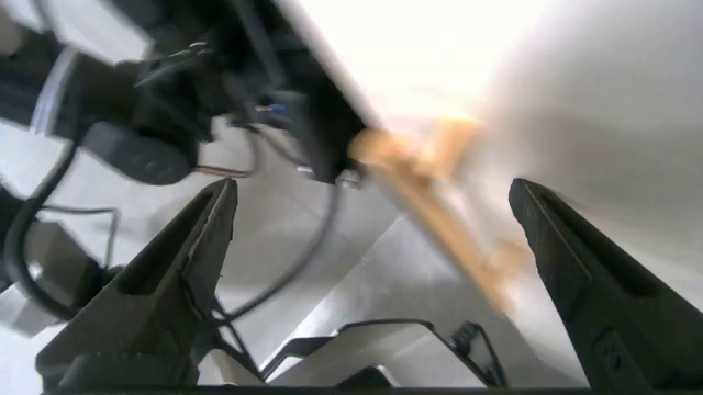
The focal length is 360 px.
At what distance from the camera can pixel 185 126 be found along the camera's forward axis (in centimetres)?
27.4

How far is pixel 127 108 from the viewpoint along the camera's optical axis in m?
0.263

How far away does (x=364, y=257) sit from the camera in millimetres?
955

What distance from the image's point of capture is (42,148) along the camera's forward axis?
0.598 metres

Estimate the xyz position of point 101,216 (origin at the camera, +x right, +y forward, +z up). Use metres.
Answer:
(-0.435, 0.631, -0.035)

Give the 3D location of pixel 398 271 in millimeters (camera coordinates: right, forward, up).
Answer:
(120, 885, -184)

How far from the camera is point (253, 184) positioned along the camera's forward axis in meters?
0.758

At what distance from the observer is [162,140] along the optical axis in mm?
265

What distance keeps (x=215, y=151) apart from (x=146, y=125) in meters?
0.470

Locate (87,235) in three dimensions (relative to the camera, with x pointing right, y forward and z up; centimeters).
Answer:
(-46.5, 63.8, -6.9)

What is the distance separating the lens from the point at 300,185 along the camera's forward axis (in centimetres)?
81.3

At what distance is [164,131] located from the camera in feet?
0.877

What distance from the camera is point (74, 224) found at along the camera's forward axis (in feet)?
2.041
